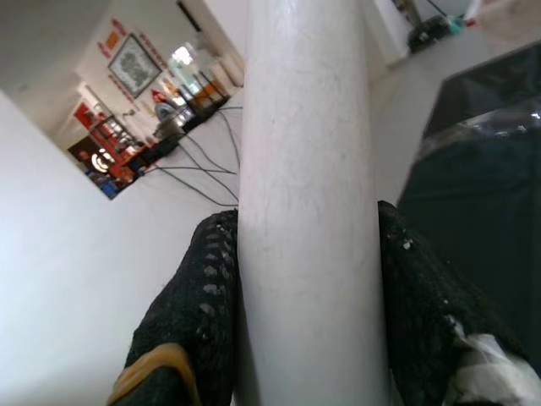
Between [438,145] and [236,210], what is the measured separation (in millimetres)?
488

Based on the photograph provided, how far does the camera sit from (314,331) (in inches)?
2.62

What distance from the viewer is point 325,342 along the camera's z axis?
66 millimetres

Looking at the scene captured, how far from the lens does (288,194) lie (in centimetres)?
7.3

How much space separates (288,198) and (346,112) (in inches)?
0.95

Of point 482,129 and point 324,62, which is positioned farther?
point 482,129

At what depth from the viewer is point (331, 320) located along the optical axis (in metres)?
0.067

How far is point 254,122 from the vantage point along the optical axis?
82mm

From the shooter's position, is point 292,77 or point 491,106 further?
point 491,106

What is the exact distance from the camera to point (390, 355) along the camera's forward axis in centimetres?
7.2

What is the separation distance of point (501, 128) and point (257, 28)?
0.472m

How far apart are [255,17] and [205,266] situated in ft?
0.213

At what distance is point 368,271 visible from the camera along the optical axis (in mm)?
72

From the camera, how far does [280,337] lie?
0.067 m

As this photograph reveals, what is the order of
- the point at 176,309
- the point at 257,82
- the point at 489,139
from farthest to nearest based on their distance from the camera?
the point at 489,139 → the point at 257,82 → the point at 176,309

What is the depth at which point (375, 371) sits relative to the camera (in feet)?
0.225

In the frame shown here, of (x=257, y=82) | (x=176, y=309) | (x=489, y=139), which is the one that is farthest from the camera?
(x=489, y=139)

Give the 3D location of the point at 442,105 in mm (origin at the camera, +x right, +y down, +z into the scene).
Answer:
(297, -163, 593)

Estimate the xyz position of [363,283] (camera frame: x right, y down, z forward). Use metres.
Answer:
(0.019, 0.018, 0.070)

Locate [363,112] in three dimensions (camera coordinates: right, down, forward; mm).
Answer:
(22, -20, 81)

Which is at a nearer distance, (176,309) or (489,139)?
(176,309)

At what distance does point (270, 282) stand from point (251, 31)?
6.6 cm

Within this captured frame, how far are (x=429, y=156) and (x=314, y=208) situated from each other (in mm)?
484
